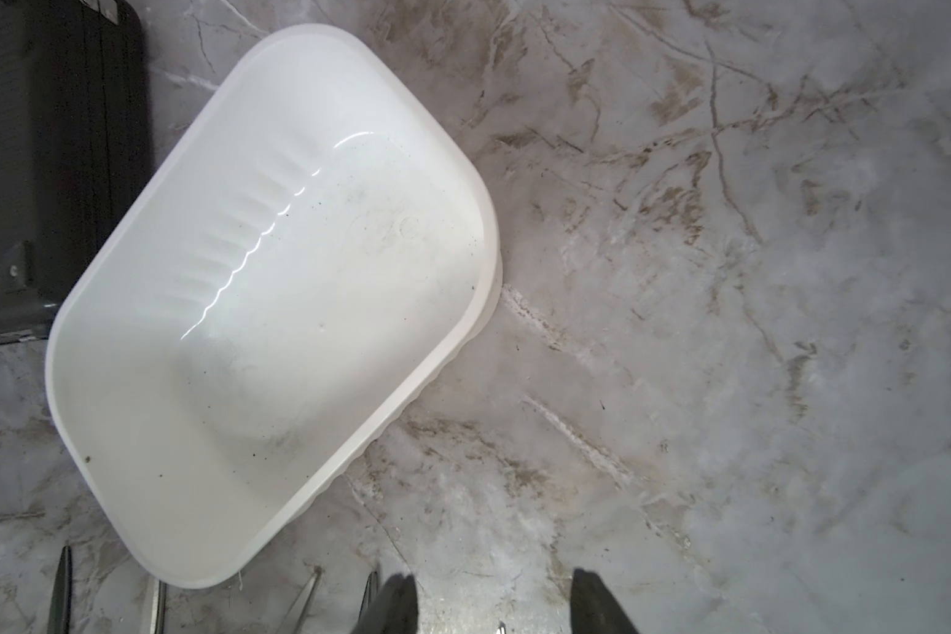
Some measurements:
### If the robot picked up the shallow white plastic tub at pixel x=289, y=283, which way would it have to carry it in the image to reach the black case at pixel x=31, y=86, down or up?
Up

### Which way across the photo must the black case at pixel x=31, y=86 be dragged so that it reaches the shallow white plastic tub at pixel x=289, y=283? Answer right or left.
Right

